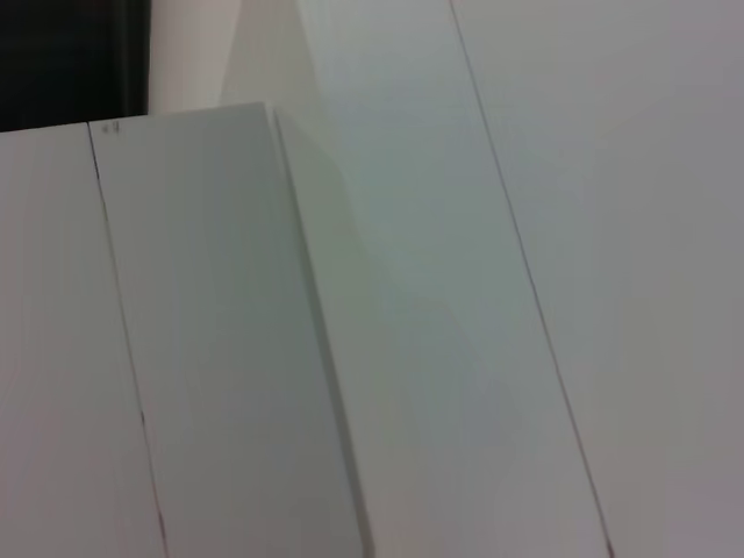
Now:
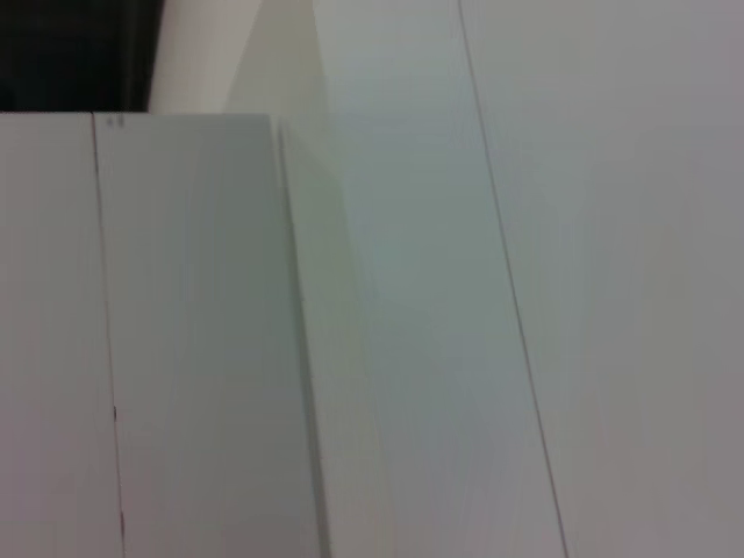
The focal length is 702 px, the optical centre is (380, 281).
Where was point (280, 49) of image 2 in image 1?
[267, 34]
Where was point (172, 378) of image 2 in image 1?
[196, 377]
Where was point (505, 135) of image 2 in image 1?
[498, 97]
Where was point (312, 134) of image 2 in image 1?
[307, 117]
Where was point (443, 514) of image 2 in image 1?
[477, 489]
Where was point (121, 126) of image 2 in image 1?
[117, 131]
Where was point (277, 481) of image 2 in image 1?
[311, 469]
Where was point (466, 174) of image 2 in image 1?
[464, 143]
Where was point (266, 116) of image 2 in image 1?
[261, 104]
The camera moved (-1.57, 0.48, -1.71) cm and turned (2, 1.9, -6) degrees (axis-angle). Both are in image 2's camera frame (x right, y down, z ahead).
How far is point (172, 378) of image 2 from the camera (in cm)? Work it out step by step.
Match in image 1: (196, 377)
Lens distortion: small
Corrected for the turn = (196, 377) rotated by (-2, -1.9, 6) degrees = (159, 382)
Parallax in x = 159 - 172 = -13 px
Pixels from centre = 159 - 380 = -221 px
Depth = (focal length * move right - pixels from centre * move ahead) / parallax = (702 * (-1.57) - (-221) * (-1.71)) / (-13) = (-1102.14 - 377.91) / (-13) = -1480.05 / (-13) = 113.8 cm
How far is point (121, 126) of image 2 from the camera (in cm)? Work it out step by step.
Match in image 1: (117, 131)
Lens distortion: small
Corrected for the turn = (117, 131) rotated by (-2, -1.9, 6) degrees = (108, 127)
Parallax in x = 108 - 121 = -13 px
Pixels from centre = 108 - 380 = -272 px
Depth = (focal length * move right - pixels from centre * move ahead) / parallax = (702 * (-1.57) - (-272) * (-1.71)) / (-13) = (-1102.14 - 465.12) / (-13) = -1567.26 / (-13) = 120.6 cm
